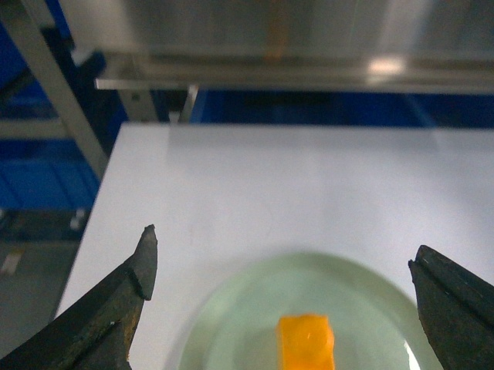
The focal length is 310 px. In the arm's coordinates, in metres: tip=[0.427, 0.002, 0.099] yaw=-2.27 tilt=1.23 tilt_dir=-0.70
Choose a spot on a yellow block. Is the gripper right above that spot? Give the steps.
Yellow block: at (306, 342)
Spot straight below the gripper: (266, 360)
Gap right in the image ≈ 0.020 m
Gap up in the image ≈ -0.001 m
Image right, in the arm's axes = (cos(yaw), sin(yaw)) = (cos(-2.27), sin(-2.27)) = (-0.644, -0.765)
Image up, in the arm's axes = (-sin(yaw), cos(yaw)) = (0.765, -0.644)
Move = gap right × image right + gap up × image up = 0.020 × (-0.644, -0.765) + (-0.001) × (0.765, -0.644) = (-0.014, -0.015) m
New position = tip + move = (0.427, 0.002) + (-0.014, -0.015) = (0.413, -0.013) m
Distance to move = √((-0.014)² + (-0.015)²) = 0.021 m
Lined up (within 0.02 m)? 0.021 ≥ 0.02, so no
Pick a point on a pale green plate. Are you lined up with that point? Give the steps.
Pale green plate: at (240, 324)
Spot straight below the gripper: (266, 360)
Gap right in the image ≈ -0.019 m
Gap up in the image ≈ 0.024 m
Image right, in the arm's axes = (cos(yaw), sin(yaw)) = (cos(-2.27), sin(-2.27)) = (-0.644, -0.765)
Image up, in the arm's axes = (-sin(yaw), cos(yaw)) = (0.765, -0.644)
Move = gap right × image right + gap up × image up = -0.019 × (-0.644, -0.765) + 0.024 × (0.765, -0.644) = (0.031, -0.001) m
New position = tip + move = (0.427, 0.002) + (0.031, -0.001) = (0.458, 0.001) m
Distance to move = √(0.031² + (-0.001)²) = 0.031 m
Lined up (within 0.02 m)? 0.031 ≥ 0.02, so no
